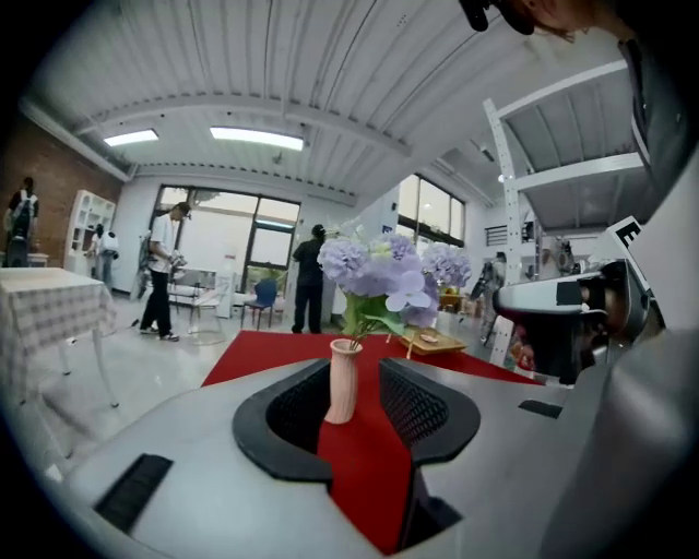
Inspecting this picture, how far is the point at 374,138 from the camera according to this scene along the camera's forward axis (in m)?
1.630

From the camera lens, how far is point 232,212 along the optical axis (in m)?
2.831

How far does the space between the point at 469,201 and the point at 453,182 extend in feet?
4.827

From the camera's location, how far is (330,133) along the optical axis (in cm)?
179.5

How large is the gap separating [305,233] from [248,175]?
1.783 metres

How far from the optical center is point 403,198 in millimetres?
4317

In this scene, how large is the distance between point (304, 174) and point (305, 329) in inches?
112.16

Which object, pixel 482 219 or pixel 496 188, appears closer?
pixel 496 188

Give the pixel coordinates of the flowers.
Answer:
(381, 272)

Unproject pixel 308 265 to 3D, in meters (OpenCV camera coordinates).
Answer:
(-0.585, -0.164, 2.133)

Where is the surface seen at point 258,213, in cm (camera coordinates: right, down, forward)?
(-197.2, -135.7, 304.2)

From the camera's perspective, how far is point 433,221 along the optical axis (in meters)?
4.816

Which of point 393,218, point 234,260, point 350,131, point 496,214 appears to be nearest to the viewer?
point 350,131

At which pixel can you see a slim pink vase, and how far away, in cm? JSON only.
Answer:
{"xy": [342, 381], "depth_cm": 20.1}

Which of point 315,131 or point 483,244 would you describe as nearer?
point 315,131

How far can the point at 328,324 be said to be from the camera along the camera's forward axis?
286.3cm

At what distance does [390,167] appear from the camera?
2342 mm

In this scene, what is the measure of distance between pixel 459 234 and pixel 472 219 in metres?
0.895

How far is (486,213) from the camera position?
5132mm
